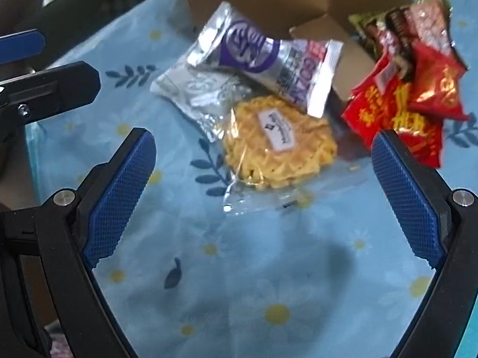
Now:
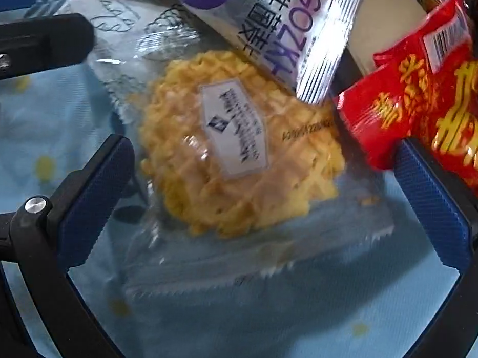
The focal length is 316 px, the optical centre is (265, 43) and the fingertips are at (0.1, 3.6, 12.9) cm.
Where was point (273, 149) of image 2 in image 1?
[298, 139]
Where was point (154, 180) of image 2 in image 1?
[236, 163]
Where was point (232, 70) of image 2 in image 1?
[273, 104]
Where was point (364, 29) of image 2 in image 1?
[342, 76]
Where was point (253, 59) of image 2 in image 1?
[283, 97]
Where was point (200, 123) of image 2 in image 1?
[260, 128]
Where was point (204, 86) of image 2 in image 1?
[259, 113]
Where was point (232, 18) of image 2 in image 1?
[272, 76]
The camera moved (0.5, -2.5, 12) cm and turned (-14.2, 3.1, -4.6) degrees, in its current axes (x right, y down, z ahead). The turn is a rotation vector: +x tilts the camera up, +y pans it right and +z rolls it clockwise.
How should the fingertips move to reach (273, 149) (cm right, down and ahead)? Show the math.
In image 1: (298, 139)
Lens distortion: small
Without the rotation = (298, 139) rotated by (14.2, -3.1, 4.6) degrees = (275, 59)
Shift in y = 59 - 149 = -90 px
Pixels from centre = 59 - 43 = 16 px
Depth = (focal length * move down - pixels from centre * move ahead) / shift = (316 * (-2.5) - 16 * 12) / (-90) = (-790 - 192) / (-90) = -982 / (-90) = 10.9 cm
Right of the camera = (x - centre x) * depth / focal length = (273 - 265) * 10.9 / 316 = 0.3 cm
Down from the camera = (y - centre y) * depth / focal length = (149 - 43) * 10.9 / 316 = 3.7 cm
Offset = (right, down, depth) - fingertips = (0.3, 3.7, 10.9) - (0.1, 3.6, 12.9) = (0.2, 0.1, -2.0) cm
If I closed now, would that point be between the fingertips? yes
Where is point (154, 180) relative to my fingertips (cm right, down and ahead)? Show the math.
In image 1: (236, 163)
Lens distortion: large, but it has little effect on this depth
Without the rotation = (236, 163) rotated by (14.2, -3.1, 4.6) degrees = (215, 77)
Shift in y = 77 - 180 = -103 px
Pixels from centre = 77 - 43 = 34 px
Depth = (focal length * move down - pixels from centre * move ahead) / shift = (316 * (-2.5) - 34 * 12) / (-103) = (-790 - 408) / (-103) = -1198 / (-103) = 11.6 cm
Right of the camera ≈ -4.6 cm
Down from the camera ≈ 5.7 cm
Offset = (right, down, depth) - fingertips = (-4.6, 5.7, 11.6) - (0.1, 3.6, 12.9) = (-4.7, 2.1, -1.3) cm
If I closed now, would that point be between the fingertips? maybe
